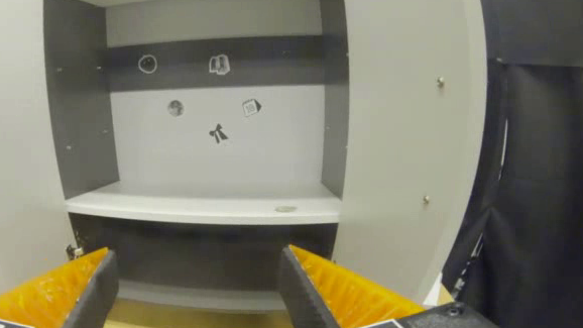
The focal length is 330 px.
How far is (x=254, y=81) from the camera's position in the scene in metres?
0.711

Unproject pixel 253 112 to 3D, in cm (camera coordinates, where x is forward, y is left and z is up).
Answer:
(73.9, 8.6, 13.5)

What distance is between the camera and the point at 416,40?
9.48 inches

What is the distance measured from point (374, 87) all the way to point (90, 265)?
0.338 meters

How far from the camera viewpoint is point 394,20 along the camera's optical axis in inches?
10.65

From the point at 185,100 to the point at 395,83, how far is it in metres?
0.545

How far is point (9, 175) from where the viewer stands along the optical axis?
32.6 cm

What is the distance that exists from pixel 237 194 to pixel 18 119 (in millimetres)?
450

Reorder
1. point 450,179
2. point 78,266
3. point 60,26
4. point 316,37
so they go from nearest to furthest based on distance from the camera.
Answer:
point 78,266
point 450,179
point 60,26
point 316,37

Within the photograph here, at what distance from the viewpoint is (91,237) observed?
0.588 m

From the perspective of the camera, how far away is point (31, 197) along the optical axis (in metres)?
0.382

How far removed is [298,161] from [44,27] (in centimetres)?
64.1

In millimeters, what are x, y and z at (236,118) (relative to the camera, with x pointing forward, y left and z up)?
(740, 127, 120)

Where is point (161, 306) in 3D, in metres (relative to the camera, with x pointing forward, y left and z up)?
(0.648, 0.272, -0.388)

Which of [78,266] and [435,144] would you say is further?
[435,144]

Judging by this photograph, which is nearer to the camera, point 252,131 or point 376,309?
point 376,309

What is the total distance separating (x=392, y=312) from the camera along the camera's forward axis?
0.101 metres

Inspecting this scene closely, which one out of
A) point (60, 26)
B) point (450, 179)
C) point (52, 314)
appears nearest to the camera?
point (52, 314)

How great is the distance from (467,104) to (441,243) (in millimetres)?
113

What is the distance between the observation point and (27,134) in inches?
14.26

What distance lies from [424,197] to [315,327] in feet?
0.592

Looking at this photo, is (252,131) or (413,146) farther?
(252,131)

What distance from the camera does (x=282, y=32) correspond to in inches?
26.50
